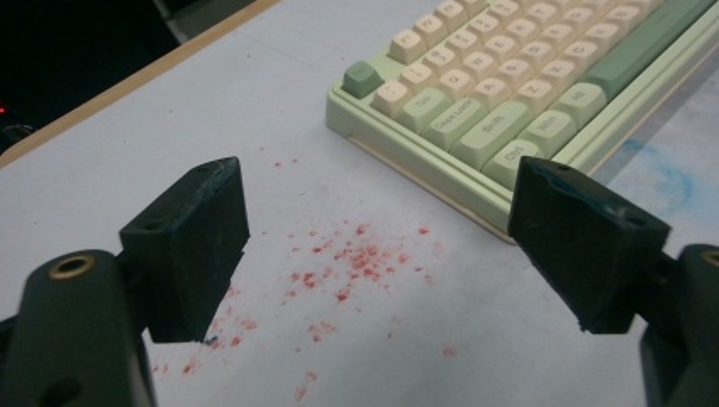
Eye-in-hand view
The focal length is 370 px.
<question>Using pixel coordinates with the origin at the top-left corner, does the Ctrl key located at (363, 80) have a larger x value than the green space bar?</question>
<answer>No.</answer>
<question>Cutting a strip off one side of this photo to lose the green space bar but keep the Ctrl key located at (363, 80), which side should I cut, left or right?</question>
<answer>Right.</answer>
